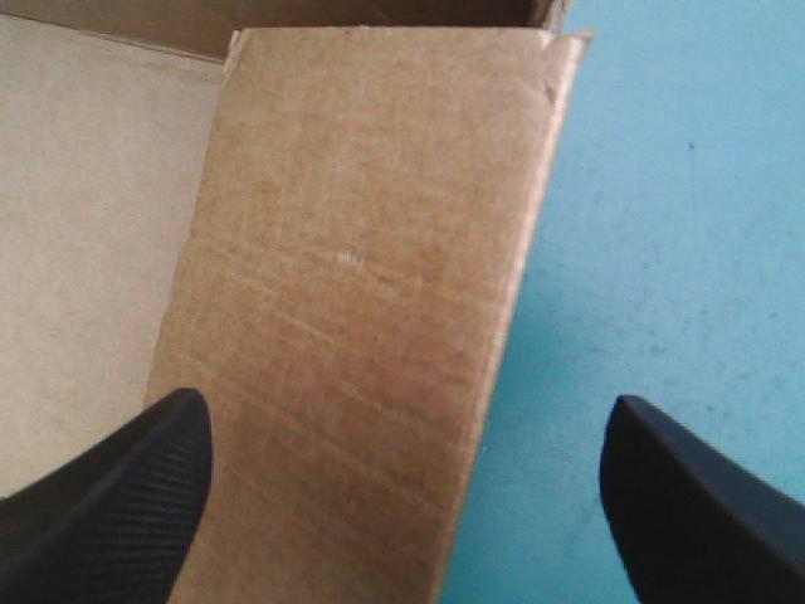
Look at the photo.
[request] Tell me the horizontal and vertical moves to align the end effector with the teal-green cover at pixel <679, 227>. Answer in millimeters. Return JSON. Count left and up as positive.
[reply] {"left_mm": -93, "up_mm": 13}
